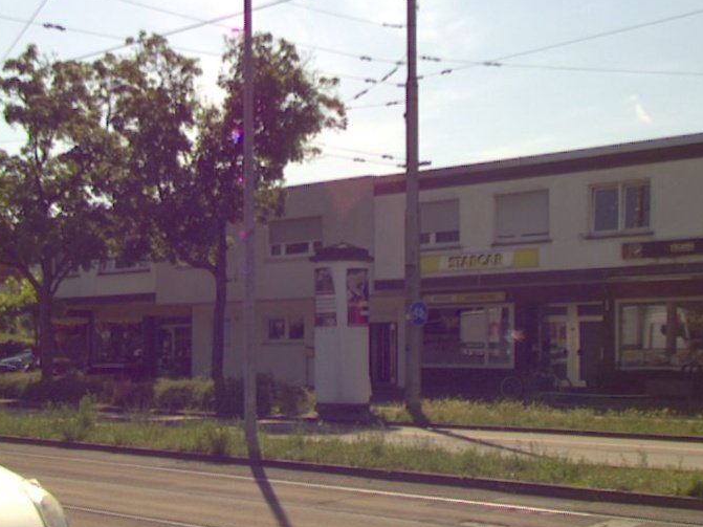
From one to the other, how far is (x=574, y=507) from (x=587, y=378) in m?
22.7

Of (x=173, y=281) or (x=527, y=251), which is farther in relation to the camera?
(x=173, y=281)

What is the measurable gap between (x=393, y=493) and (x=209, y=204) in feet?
65.7

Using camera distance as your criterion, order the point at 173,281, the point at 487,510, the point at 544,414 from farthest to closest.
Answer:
the point at 173,281
the point at 544,414
the point at 487,510

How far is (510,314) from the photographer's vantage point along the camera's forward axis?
3970cm

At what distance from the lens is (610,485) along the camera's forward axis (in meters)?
11.2

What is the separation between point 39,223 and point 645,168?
17.0 m

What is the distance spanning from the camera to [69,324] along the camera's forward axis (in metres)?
45.8

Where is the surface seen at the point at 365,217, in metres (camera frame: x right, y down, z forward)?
(0.37, -1.43, 34.20)

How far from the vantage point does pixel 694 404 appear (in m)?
25.2

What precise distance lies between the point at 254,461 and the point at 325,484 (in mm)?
1720

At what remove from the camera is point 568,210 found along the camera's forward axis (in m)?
30.3

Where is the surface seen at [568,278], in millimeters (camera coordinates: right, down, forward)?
(6003, 436, 30205)

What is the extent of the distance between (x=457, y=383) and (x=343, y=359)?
904 centimetres

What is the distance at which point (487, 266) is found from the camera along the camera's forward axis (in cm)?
3164

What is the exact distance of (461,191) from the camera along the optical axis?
106 ft

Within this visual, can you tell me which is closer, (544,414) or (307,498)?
(307,498)

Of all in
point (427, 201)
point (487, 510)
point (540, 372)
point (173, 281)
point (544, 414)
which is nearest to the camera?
point (487, 510)

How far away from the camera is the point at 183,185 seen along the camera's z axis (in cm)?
2943

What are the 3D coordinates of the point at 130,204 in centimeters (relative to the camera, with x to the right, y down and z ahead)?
(-594, -154, 2768)

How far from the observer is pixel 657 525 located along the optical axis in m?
9.59

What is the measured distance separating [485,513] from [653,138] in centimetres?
2070

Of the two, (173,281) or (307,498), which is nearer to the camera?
(307,498)
